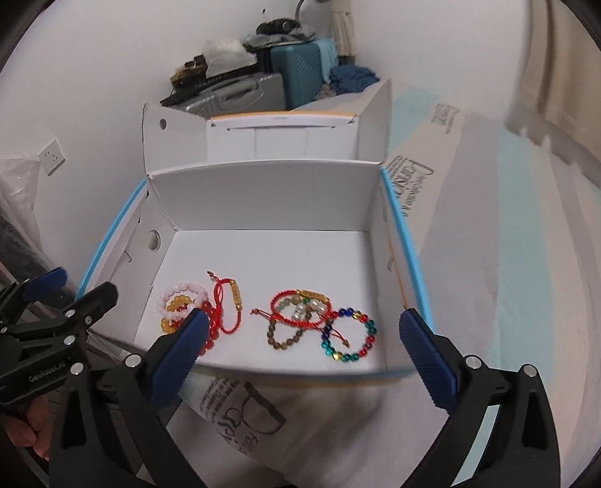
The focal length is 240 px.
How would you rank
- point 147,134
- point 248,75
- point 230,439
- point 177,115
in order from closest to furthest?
point 230,439
point 147,134
point 177,115
point 248,75

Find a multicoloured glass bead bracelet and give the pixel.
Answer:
(347, 337)

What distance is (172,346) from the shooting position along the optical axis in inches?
2.82

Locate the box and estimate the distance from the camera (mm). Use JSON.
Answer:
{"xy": [261, 196], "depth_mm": 319}

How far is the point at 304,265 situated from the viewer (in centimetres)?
32.1

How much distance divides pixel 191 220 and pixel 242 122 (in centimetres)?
26.1

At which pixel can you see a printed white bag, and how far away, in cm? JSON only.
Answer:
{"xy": [243, 410], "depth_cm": 21.1}

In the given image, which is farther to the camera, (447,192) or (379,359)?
(447,192)

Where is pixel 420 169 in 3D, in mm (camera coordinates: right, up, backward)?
(278, 174, -482)

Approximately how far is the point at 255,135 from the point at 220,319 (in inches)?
15.36

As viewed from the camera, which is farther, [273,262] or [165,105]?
[165,105]

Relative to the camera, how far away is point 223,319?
0.895ft

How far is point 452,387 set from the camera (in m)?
0.054

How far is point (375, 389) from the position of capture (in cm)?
21.1

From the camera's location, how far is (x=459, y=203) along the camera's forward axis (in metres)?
0.397

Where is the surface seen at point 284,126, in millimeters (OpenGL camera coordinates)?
(-37, 255, -469)

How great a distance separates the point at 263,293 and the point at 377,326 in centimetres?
14.7

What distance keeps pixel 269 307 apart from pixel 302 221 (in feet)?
0.449

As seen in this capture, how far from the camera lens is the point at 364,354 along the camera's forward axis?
233 millimetres

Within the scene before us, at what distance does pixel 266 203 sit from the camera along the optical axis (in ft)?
1.073
